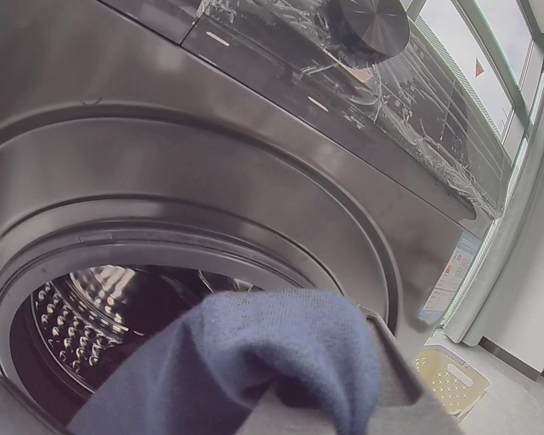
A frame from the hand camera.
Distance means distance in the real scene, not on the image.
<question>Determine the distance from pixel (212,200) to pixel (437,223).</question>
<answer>204mm</answer>
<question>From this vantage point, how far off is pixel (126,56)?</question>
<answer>109mm</answer>
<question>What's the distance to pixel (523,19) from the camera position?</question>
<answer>951mm</answer>
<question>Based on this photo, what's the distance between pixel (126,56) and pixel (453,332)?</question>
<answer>2309mm</answer>
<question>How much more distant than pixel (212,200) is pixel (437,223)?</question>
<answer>55mm</answer>
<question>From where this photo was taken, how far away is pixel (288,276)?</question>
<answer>190mm</answer>
